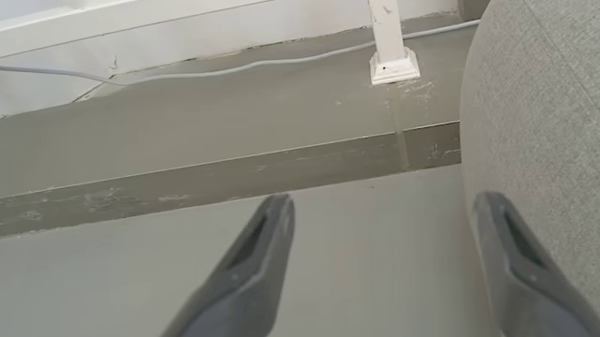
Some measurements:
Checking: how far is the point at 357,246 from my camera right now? 55.2 centimetres from the camera.
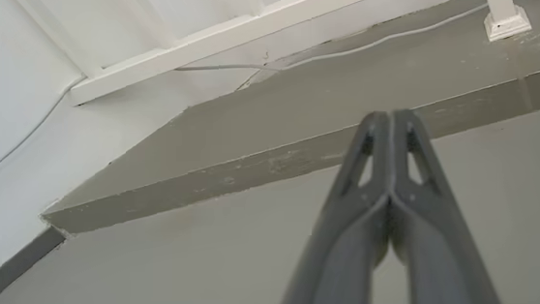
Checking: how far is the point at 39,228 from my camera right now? 115.3 centimetres from the camera.
